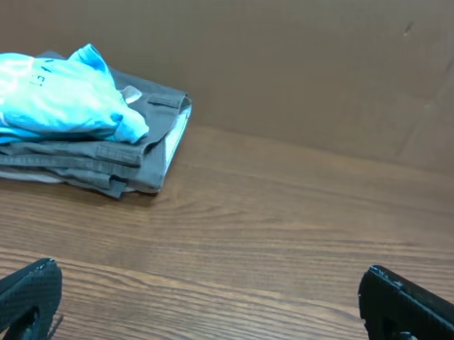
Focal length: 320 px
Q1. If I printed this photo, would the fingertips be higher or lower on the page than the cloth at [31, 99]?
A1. Lower

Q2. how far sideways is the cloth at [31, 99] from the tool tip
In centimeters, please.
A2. Left: 19.2 cm

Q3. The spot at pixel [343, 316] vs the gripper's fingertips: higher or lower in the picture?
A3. Lower

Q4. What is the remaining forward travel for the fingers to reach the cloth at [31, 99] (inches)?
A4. 10.1 in

